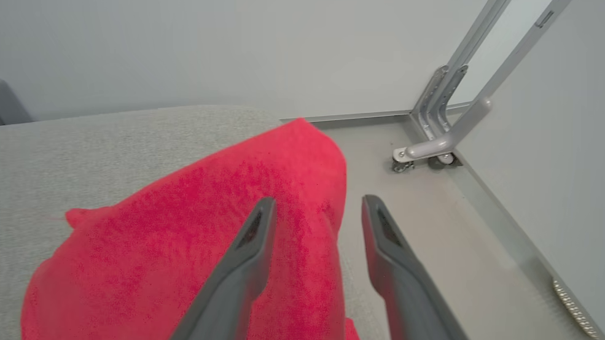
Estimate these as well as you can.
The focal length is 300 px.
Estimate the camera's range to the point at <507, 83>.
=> 69.6 cm
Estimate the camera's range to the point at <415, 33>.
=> 66.2 cm
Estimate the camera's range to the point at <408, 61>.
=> 74.1 cm
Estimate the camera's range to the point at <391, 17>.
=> 59.6 cm
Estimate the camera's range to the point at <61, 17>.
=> 40.3 cm
